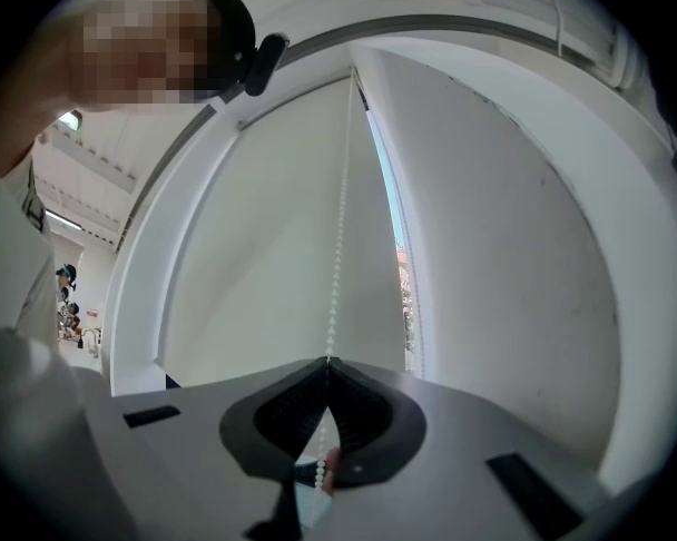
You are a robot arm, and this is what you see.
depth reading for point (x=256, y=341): 25.1 centimeters
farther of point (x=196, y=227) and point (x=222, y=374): point (x=196, y=227)
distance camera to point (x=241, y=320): 27.7 centimeters
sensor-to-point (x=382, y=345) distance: 19.2 centimeters
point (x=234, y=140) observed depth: 74.3 centimeters
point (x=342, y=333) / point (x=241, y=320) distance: 19.7 centimeters
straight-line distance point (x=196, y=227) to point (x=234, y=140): 66.7 centimeters
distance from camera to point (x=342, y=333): 21.2 centimeters
